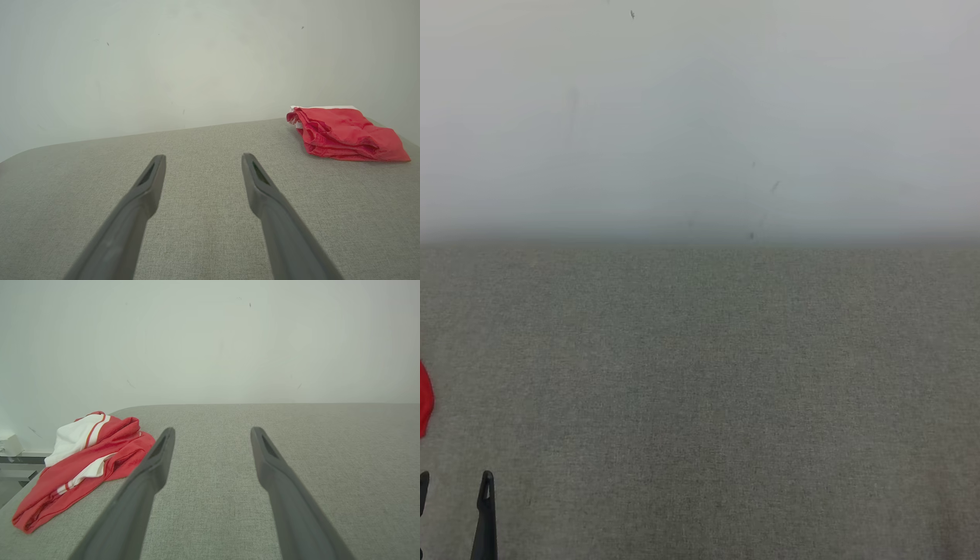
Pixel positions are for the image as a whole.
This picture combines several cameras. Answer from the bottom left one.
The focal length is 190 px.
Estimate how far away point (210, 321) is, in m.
0.554
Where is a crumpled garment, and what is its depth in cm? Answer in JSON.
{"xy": [85, 463], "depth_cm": 26.9}
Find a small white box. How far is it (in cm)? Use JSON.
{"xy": [6, 443], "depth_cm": 72.4}
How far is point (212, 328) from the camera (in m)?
0.563
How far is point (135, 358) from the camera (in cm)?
60.8
